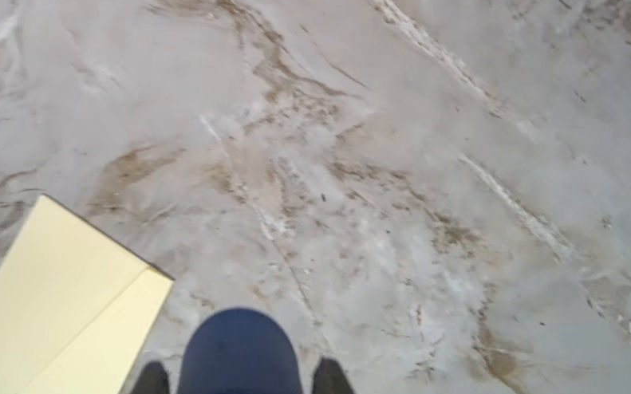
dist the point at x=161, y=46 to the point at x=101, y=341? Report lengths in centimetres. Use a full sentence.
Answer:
The segment joining the point at x=161, y=46 and the point at x=101, y=341 has a length of 17.9 centimetres.
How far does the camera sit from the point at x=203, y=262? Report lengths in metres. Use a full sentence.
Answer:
The point at x=203, y=262 has a depth from the camera of 0.328 metres.
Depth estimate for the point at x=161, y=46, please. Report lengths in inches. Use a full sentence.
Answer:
Relative to the camera, the point at x=161, y=46 sits at a depth of 13.9 inches.
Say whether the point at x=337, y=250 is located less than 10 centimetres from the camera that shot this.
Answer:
Nope
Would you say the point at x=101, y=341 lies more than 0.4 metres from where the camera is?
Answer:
Nope
